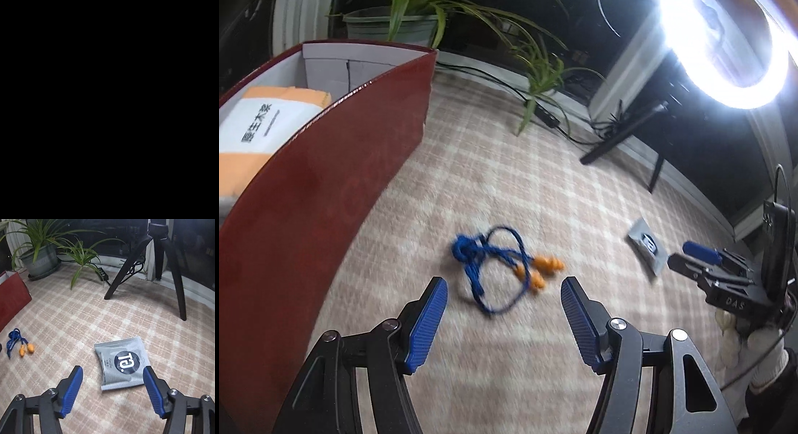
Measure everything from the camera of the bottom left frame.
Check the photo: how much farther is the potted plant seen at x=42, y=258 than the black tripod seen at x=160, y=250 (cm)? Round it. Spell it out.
Fourteen centimetres.
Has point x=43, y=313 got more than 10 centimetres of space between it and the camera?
Yep.
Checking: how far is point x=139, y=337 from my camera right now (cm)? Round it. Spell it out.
Nineteen centimetres.
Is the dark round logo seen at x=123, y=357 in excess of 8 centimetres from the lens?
Yep.
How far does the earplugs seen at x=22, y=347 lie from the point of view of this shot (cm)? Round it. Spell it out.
Nineteen centimetres.
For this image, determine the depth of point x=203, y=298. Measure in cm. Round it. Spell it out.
Twenty-five centimetres.
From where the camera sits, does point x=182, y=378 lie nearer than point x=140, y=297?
Yep.
